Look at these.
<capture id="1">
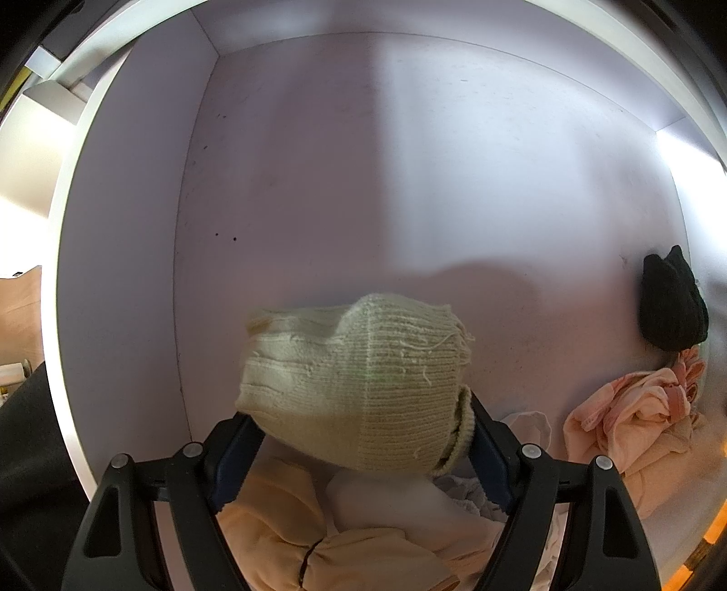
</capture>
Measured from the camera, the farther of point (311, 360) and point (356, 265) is point (356, 265).
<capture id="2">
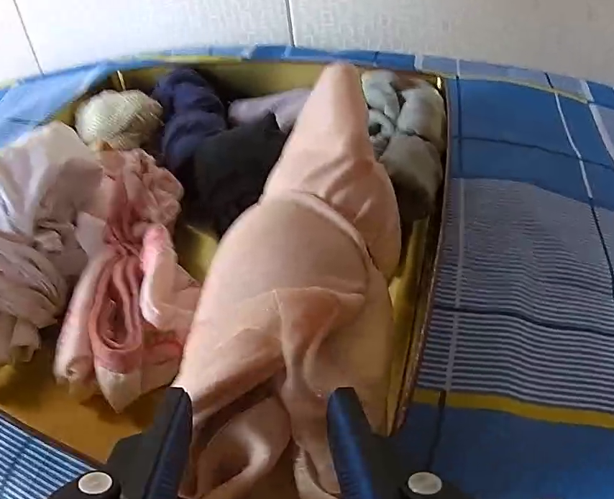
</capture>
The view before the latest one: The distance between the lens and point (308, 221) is 5 in.
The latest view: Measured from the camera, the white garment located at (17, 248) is 8 in away.
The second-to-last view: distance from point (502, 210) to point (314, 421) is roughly 5 in
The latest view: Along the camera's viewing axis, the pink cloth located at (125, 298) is 7 in out.
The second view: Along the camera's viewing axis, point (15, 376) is 8 in out.
